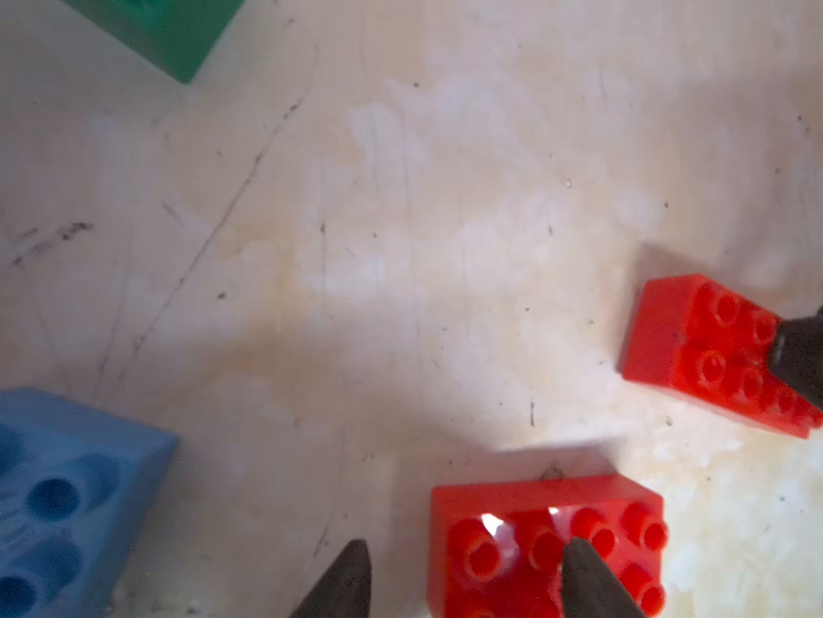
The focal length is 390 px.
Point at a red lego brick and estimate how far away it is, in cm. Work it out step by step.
Location: (702, 335)
Opposite edges: (715, 408), (753, 304)
Apparent size = sqrt((753 - 715)^2 + (408 - 304)^2) = 111 px
Physical size: about 3.1 cm
Distance = focal length * physical size / apparent size = 390 * 3.1 / 111 = 10.9 cm
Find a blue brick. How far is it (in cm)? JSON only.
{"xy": [33, 477], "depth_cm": 6.6}
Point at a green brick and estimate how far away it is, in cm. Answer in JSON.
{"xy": [172, 30], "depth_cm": 7.6}
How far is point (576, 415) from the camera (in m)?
0.118
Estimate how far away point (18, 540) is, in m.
0.065
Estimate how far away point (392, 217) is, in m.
0.102
